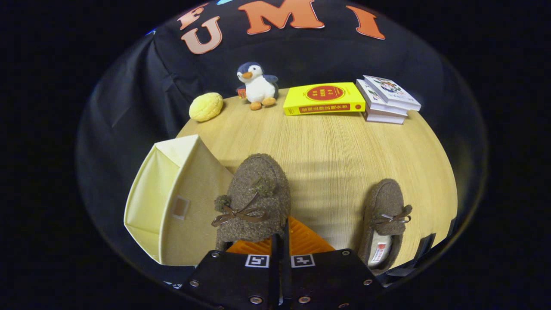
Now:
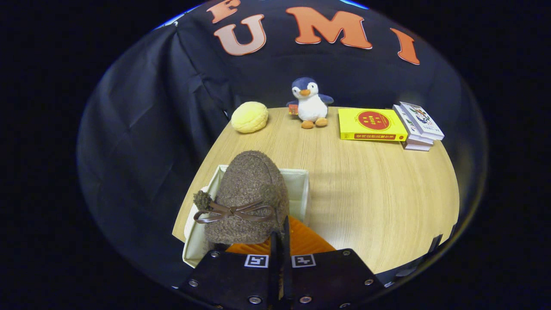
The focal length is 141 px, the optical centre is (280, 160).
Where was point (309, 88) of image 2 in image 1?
[251, 70]
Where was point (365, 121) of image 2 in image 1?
[314, 95]
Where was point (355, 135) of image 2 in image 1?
[300, 109]
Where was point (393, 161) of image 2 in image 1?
[349, 134]
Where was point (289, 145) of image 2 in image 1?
[234, 127]
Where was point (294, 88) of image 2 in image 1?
[238, 73]
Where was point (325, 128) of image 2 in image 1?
[273, 108]
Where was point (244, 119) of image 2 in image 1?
[197, 108]
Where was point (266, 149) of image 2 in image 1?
[214, 133]
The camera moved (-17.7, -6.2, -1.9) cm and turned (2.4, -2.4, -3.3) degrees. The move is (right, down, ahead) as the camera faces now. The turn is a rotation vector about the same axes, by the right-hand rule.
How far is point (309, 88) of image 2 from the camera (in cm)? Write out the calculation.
In image 1: (251, 70)
Lens distortion: too large to triangulate
Depth ≈ 45.7 cm
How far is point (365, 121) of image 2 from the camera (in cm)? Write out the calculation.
In image 1: (314, 95)
Lens distortion: too large to triangulate
Depth ≈ 46.2 cm
